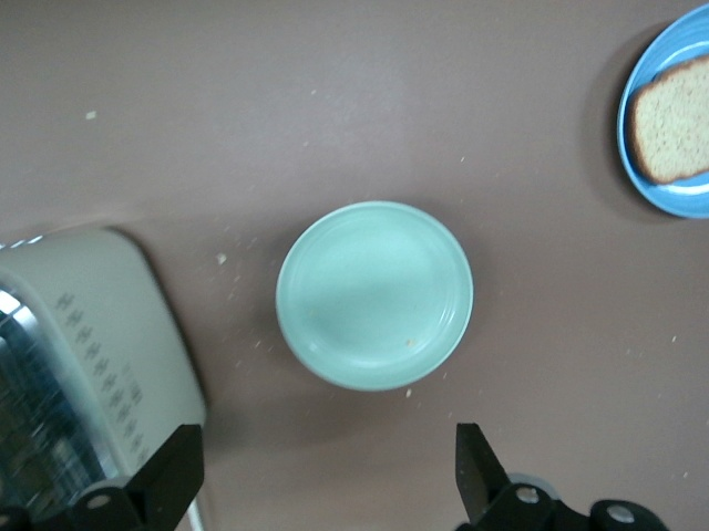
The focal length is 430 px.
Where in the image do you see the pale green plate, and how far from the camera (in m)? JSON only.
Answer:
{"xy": [376, 294], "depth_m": 0.452}

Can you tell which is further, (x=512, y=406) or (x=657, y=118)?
(x=512, y=406)

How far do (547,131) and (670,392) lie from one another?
350mm

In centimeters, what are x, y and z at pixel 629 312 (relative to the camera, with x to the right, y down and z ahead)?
(30.7, 4.8, 48.1)

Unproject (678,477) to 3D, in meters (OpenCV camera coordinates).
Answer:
(0.406, 0.263, 0.540)

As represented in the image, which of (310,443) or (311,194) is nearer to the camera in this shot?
(311,194)

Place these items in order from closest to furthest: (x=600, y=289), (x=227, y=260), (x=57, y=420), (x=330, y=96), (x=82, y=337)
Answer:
(x=57, y=420), (x=82, y=337), (x=330, y=96), (x=227, y=260), (x=600, y=289)

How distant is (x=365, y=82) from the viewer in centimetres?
40.7

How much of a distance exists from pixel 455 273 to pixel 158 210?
0.30 metres

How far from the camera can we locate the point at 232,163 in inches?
16.45

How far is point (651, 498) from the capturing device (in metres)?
0.55

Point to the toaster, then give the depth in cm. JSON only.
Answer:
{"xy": [83, 354], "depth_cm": 29.2}

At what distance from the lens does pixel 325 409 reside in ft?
1.60

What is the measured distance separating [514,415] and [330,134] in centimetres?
38.1

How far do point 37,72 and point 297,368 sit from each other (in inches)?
14.85

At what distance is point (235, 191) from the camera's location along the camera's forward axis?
1.394 ft

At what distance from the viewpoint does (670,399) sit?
0.51 metres

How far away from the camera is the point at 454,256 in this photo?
1.421 ft

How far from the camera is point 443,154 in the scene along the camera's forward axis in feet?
1.40
